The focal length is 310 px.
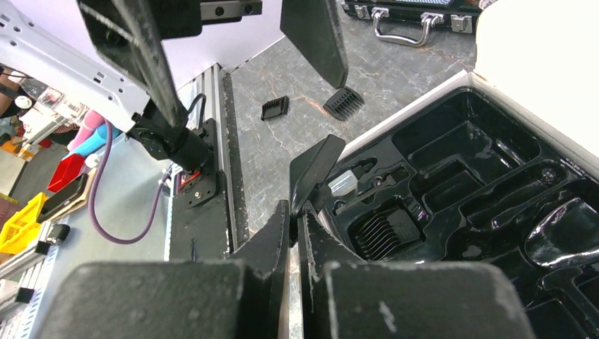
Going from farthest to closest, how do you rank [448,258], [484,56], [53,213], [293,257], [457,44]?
[53,213] → [457,44] → [484,56] → [448,258] → [293,257]

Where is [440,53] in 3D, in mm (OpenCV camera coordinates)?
(198, -164, 422)

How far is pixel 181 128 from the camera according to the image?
49.8cm

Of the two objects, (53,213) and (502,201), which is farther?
(53,213)

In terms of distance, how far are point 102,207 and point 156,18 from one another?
25.05 inches

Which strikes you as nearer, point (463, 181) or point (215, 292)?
point (215, 292)

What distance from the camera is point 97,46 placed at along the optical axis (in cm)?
15.5

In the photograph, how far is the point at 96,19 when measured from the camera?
147mm

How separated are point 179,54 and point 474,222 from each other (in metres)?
0.720

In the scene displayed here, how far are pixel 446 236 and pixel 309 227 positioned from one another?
19.2 cm

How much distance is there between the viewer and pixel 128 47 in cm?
15.4

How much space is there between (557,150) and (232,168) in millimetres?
426

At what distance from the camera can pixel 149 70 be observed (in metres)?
0.126

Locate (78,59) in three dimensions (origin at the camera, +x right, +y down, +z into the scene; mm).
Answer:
(-290, -147, 399)

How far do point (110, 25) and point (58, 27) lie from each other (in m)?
0.668

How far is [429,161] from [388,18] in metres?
0.287

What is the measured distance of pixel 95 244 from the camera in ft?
1.989

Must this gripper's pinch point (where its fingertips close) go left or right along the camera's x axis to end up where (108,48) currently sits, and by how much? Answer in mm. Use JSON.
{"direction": "left", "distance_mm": 96}

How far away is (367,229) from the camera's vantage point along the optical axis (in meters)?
0.289

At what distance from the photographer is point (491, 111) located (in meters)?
0.291

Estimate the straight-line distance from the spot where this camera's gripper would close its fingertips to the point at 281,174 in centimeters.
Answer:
30.8

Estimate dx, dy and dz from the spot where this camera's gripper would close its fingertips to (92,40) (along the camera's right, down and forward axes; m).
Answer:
(-0.104, -0.084, 0.005)

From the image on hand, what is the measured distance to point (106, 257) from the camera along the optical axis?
0.565 metres

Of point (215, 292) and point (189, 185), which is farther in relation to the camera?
point (189, 185)

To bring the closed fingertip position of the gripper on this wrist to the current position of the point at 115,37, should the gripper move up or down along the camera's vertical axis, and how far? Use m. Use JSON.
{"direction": "up", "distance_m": 0.085}

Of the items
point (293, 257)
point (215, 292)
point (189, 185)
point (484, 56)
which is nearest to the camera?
point (215, 292)

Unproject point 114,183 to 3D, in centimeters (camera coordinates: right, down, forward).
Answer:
(-42.6, 2.9, 70.4)
